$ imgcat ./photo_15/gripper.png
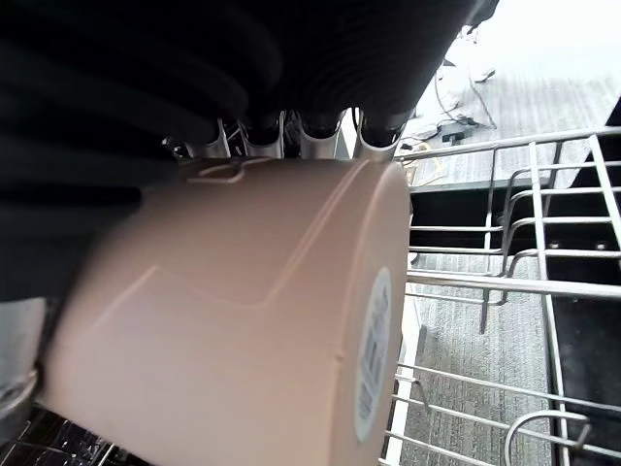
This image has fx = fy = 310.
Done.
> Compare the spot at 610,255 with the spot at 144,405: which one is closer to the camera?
the spot at 144,405
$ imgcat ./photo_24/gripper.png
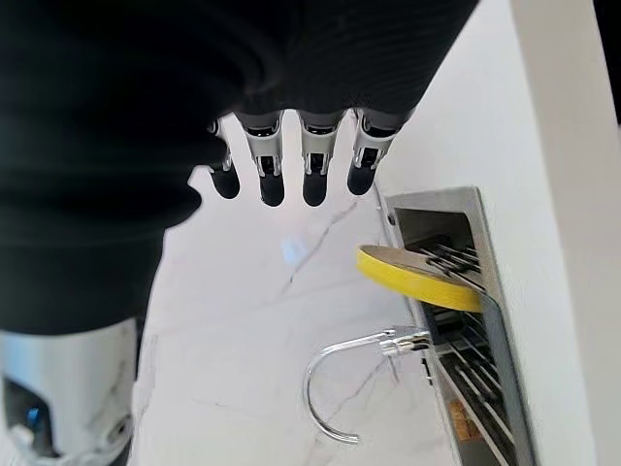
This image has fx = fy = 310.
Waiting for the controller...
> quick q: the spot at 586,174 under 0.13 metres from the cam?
no
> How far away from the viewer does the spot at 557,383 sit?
0.22 metres
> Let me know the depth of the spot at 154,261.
0.07 metres
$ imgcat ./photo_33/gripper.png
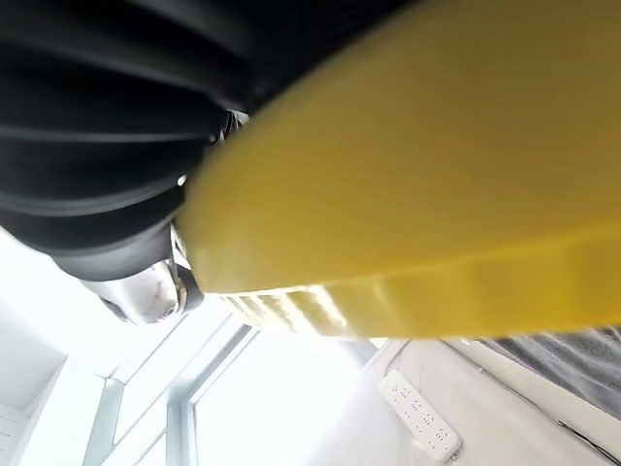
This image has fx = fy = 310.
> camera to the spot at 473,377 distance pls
0.70 metres
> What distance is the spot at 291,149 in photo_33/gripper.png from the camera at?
0.06 metres
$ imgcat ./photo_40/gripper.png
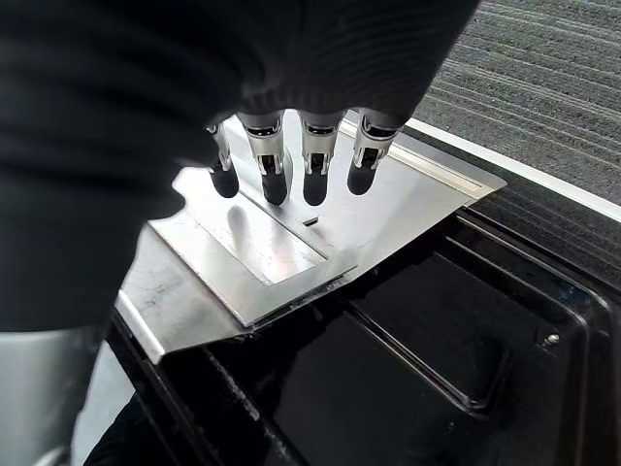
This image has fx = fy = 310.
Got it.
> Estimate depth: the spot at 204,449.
0.09 metres
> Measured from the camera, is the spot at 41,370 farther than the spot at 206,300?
no
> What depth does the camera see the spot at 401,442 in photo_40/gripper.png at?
0.11 metres
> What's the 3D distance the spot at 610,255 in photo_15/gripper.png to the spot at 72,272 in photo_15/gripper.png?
0.29 metres
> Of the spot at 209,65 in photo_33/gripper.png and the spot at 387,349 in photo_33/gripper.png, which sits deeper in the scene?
the spot at 387,349 in photo_33/gripper.png
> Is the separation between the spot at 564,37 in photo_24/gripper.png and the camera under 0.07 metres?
no
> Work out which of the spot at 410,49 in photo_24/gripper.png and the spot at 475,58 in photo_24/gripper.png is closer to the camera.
the spot at 410,49 in photo_24/gripper.png
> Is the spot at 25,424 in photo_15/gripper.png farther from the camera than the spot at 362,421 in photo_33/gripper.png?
no
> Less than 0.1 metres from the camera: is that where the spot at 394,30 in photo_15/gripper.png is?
yes
